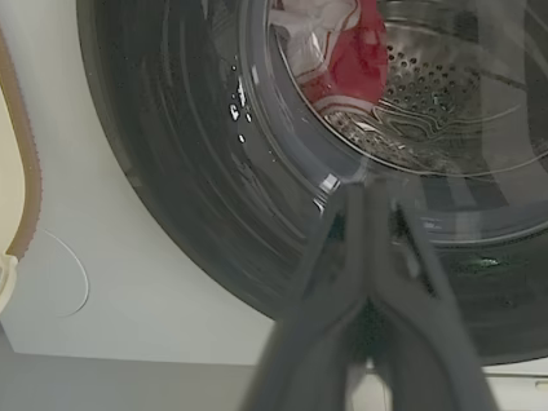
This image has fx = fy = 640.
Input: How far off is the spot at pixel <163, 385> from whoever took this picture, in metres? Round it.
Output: 0.99 metres
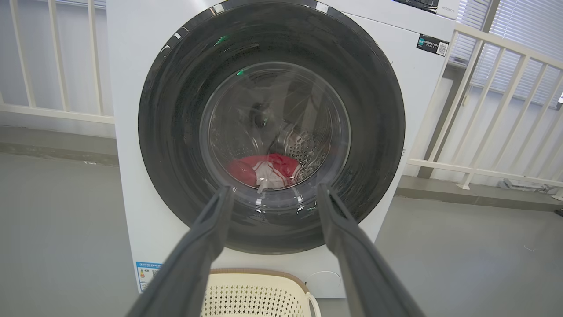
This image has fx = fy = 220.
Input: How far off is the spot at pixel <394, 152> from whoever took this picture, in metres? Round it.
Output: 0.38 metres
